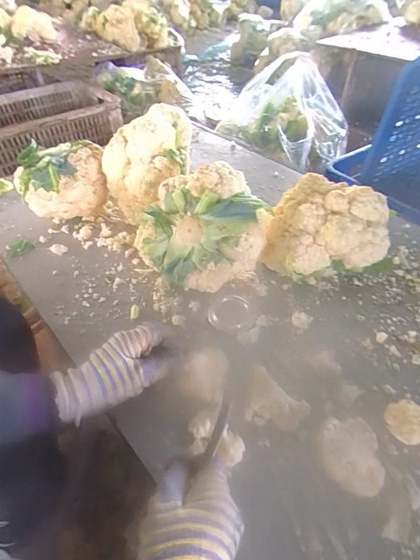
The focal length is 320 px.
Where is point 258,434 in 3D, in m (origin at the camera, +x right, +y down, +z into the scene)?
(0.049, 0.156, 0.327)

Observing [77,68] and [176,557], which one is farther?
[77,68]

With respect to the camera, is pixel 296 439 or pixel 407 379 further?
pixel 407 379

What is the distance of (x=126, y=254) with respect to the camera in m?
0.524

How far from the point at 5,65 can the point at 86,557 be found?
1.457 meters

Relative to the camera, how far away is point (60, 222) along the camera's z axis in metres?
0.578

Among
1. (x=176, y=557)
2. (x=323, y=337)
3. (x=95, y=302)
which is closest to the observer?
(x=176, y=557)

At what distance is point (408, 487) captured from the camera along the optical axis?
0.296 m

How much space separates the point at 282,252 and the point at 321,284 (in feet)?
0.313

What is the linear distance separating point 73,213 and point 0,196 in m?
0.212

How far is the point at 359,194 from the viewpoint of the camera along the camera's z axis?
15.67 inches

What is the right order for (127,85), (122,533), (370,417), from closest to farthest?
(370,417)
(122,533)
(127,85)

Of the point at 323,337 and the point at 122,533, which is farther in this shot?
the point at 122,533

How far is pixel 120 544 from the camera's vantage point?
1.614 ft

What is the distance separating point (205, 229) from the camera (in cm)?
40.1

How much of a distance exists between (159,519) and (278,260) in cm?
31.2

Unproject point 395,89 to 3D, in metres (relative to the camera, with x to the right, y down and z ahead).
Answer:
(0.355, -0.365, 0.621)

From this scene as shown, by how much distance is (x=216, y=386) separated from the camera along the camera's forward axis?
34.5cm

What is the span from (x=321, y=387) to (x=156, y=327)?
0.194 metres

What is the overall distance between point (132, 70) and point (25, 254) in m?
1.146

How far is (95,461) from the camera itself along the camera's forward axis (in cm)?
57.5

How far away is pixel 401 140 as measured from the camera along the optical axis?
2.490 ft

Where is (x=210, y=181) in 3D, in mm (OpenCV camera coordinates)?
(1, -121, 400)
